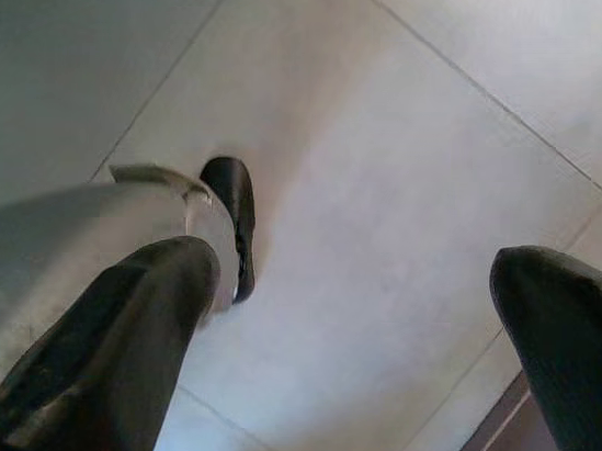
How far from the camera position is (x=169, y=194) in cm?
30.3

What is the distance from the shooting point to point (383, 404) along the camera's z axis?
629mm

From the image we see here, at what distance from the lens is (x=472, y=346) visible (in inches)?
24.37

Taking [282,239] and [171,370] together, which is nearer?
[171,370]

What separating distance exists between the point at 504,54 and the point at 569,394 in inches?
23.56

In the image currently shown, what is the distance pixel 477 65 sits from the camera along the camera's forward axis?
572 mm

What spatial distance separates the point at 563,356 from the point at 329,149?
522 mm

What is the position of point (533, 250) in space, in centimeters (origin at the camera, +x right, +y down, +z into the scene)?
(4.9, 0.5, 9.2)

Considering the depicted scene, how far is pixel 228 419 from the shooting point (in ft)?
2.061

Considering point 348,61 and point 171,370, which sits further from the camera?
point 348,61

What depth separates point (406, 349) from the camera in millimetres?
620

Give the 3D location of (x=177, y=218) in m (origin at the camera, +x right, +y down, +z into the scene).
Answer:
(-0.077, -0.004, 0.278)

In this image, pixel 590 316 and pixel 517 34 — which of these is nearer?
pixel 590 316

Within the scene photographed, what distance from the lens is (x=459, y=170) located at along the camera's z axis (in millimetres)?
589

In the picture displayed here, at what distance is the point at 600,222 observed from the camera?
23.42 inches

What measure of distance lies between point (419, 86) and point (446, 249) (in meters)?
0.222

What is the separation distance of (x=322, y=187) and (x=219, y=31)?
23.7 centimetres

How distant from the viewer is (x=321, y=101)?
57.4cm

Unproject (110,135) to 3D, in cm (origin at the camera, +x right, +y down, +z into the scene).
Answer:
(-24.8, -11.7, 57.9)

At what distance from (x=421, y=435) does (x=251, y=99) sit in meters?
0.530

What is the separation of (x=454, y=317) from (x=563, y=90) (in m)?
0.337
